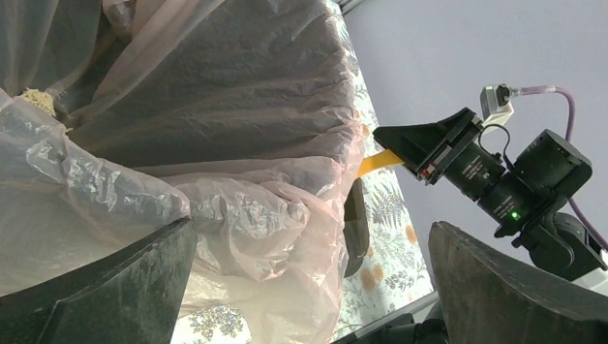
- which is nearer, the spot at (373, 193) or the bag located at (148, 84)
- The bag located at (148, 84) is closest.
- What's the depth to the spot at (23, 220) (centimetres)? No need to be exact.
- That's 12 centimetres.
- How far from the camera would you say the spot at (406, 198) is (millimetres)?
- It's 932 millimetres away.
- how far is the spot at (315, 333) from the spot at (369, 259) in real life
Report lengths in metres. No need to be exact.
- Somewhere around 0.54 metres.
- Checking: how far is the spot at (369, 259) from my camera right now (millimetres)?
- It's 716 millimetres away.
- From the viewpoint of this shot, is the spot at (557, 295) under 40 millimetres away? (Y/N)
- N
